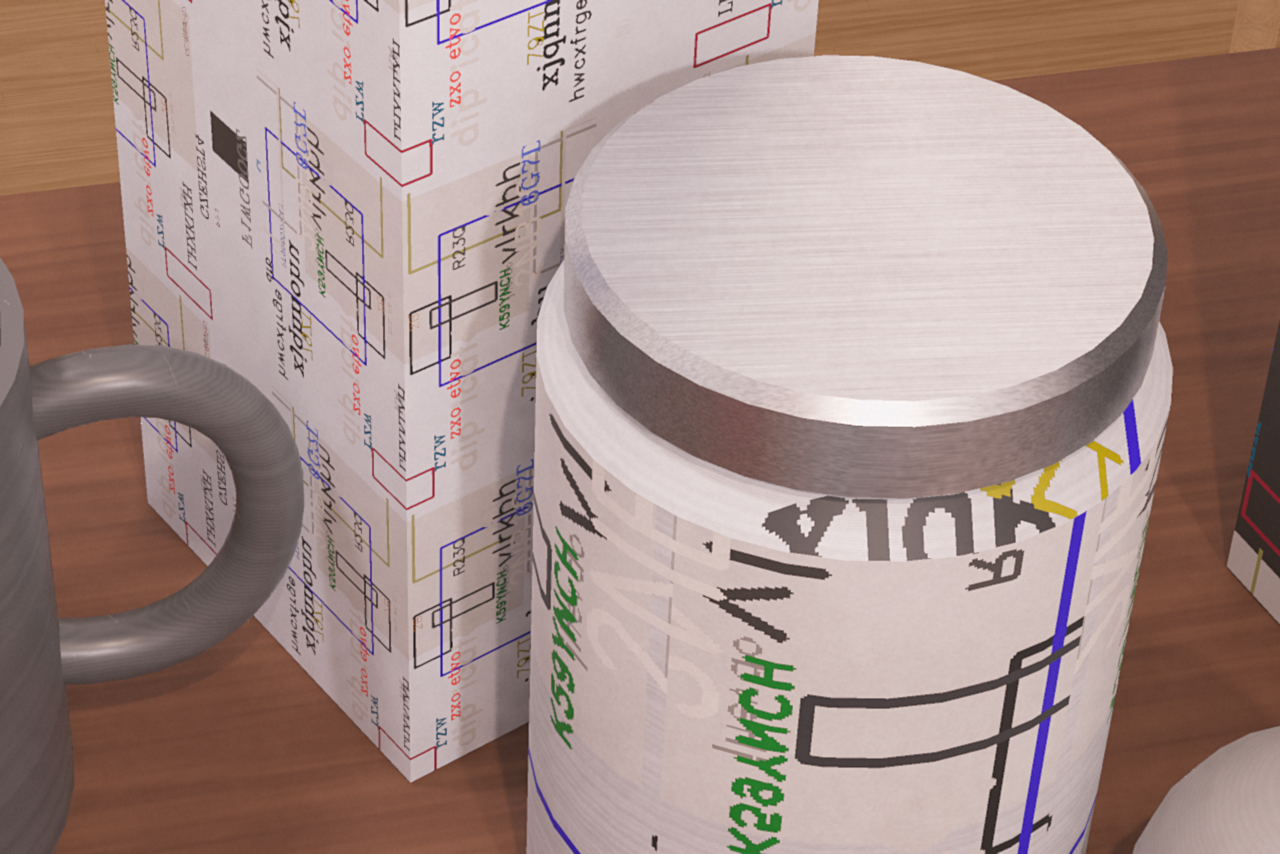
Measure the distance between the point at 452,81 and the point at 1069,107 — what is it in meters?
0.244

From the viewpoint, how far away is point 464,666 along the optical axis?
0.472 m

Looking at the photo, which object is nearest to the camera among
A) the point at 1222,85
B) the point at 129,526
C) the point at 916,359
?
the point at 916,359

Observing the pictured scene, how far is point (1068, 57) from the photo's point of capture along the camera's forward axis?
2.119 metres

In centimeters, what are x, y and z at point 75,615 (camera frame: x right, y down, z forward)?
(-8.9, 3.0, 50.5)

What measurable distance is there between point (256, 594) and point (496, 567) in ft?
0.115

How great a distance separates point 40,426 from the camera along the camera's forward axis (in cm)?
43.5

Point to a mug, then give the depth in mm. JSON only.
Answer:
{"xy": [137, 633], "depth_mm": 467}

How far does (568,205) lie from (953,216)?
47mm

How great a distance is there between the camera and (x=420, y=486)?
17.43 inches

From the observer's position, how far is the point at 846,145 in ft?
1.314

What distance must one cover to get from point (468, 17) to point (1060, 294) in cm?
8.2

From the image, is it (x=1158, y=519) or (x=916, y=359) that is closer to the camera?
(x=916, y=359)

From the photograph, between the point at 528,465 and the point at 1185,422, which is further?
the point at 1185,422

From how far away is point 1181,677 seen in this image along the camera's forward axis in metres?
0.504

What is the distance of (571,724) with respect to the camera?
1.370ft

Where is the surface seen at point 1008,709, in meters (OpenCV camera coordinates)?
(0.046, 0.035, 0.396)

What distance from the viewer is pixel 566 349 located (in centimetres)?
39.5
